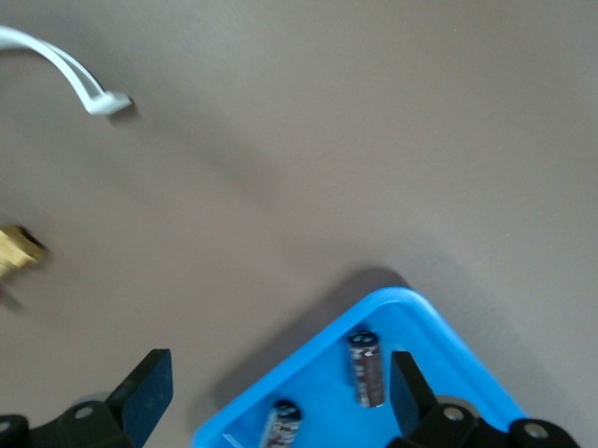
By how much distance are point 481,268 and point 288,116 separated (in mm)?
216

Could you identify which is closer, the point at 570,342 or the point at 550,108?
the point at 550,108

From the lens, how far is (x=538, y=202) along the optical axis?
318 millimetres

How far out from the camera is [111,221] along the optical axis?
33.2cm

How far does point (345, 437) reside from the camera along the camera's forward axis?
1.195 ft

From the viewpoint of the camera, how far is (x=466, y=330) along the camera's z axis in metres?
0.34

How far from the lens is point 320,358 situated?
1.144ft

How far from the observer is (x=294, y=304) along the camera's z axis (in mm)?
342

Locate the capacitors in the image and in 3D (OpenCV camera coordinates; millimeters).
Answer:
[280, 428], at (-16, 184, 330)

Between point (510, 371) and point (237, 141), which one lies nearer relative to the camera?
point (237, 141)

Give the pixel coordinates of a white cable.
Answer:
(61, 68)

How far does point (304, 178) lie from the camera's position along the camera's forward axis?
32.0cm

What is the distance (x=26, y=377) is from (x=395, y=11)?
0.47 meters

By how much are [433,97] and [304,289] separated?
19.8 centimetres

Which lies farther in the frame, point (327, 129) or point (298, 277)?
point (298, 277)

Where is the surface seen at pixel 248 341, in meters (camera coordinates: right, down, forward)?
(-0.048, 0.112, 0.350)

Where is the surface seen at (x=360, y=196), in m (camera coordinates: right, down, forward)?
(0.053, -0.024, 0.321)

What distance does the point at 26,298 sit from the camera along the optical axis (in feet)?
1.14

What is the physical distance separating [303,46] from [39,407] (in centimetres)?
42.3
